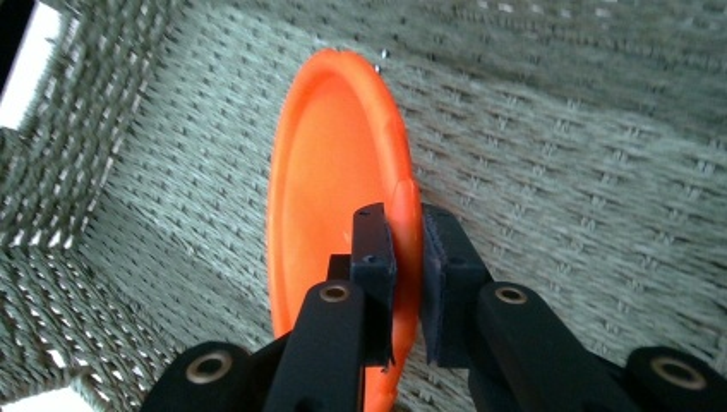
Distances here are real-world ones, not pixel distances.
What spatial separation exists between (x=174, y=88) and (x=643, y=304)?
1.034ft

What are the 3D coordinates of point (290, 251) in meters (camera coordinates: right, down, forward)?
(-0.039, 0.025, 0.201)

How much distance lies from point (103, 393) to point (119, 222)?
14.4 cm

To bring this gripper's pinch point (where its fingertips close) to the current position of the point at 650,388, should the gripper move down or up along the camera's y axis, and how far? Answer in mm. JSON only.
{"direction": "down", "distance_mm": 17}

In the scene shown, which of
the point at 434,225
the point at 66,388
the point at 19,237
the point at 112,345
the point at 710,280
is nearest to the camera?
the point at 434,225

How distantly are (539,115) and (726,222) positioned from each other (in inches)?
3.17

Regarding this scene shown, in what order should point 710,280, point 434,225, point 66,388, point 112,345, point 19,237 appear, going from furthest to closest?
point 19,237
point 112,345
point 66,388
point 710,280
point 434,225

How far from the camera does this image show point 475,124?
0.607ft

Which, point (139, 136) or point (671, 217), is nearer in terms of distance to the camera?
point (671, 217)

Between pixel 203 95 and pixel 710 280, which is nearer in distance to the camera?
pixel 710 280

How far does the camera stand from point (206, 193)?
0.26 meters

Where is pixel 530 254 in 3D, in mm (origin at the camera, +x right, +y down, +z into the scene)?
(76, 22, 168)

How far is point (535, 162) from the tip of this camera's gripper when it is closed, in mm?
96

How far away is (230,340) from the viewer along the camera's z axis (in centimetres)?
23.1

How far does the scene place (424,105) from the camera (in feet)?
0.65

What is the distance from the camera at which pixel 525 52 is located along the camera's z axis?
0.18 meters

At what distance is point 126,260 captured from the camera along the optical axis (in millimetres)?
280

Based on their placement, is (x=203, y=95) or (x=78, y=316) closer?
(x=78, y=316)

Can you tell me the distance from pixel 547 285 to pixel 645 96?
3.54 inches

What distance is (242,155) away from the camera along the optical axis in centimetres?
24.6

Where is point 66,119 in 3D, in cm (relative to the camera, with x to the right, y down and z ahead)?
(-20.5, -6.0, 25.5)

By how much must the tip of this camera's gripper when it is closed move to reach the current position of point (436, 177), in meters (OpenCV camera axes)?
(0.029, -0.021, 0.078)

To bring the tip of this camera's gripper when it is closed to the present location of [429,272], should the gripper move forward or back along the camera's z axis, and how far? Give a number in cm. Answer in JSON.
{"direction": "back", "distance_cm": 3.2}

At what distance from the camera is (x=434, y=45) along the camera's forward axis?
0.20 m

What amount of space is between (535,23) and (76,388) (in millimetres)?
282

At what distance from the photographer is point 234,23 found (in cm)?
26.3

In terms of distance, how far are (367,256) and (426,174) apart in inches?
4.89
